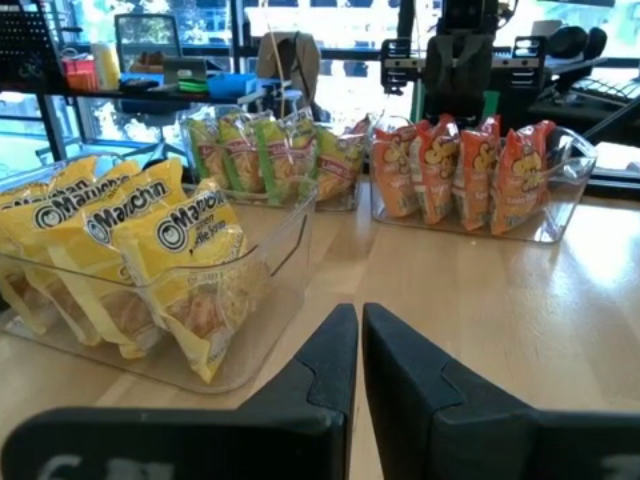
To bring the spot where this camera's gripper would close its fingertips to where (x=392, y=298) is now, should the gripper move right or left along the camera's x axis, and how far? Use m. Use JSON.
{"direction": "right", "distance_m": 0.059}

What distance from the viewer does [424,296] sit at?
412 mm

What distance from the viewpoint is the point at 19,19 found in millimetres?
1927

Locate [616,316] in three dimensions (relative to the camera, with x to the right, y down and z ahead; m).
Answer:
(0.268, 0.069, 0.389)

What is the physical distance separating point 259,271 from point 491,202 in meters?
0.34

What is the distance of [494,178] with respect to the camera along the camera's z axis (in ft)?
1.67

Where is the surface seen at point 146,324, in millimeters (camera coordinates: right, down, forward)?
(-125, 61, 308)

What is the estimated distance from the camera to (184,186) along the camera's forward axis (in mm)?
387

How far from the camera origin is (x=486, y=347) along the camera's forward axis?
1.143ft

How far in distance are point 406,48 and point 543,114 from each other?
0.61m

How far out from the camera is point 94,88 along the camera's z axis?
2075mm

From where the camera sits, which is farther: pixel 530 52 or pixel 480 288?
pixel 530 52

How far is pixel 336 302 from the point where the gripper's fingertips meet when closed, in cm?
29.2

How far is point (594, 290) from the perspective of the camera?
16.90 inches

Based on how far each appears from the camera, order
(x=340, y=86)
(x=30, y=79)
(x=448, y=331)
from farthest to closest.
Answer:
(x=340, y=86)
(x=30, y=79)
(x=448, y=331)

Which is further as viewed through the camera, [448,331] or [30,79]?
[30,79]

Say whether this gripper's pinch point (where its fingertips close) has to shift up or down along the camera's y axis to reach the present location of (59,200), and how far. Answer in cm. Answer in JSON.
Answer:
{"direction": "up", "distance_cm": 5.0}

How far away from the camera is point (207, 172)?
623mm

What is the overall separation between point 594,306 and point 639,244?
185 millimetres

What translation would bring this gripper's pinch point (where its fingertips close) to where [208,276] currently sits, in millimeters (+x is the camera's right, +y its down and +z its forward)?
(-86, 5, 188)

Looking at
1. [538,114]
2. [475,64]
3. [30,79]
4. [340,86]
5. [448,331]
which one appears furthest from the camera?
[340,86]

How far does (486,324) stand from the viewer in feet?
1.23

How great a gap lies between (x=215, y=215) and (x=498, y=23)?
39.7 centimetres

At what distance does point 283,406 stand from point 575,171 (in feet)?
1.78

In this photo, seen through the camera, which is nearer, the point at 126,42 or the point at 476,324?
the point at 476,324

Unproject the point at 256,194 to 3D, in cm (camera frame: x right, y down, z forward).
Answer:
(-9.1, -6.6, 62.0)

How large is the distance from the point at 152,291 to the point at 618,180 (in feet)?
2.36
